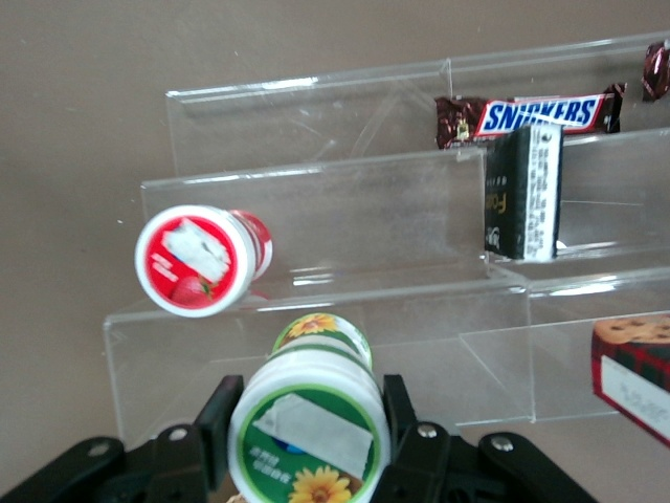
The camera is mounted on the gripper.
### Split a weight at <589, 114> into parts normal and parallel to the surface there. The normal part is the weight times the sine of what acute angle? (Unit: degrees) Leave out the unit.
85

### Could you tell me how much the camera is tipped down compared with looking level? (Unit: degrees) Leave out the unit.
86

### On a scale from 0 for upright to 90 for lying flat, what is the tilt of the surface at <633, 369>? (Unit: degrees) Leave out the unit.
0

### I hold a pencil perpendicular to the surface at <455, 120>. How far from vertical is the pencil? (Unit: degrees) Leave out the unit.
21

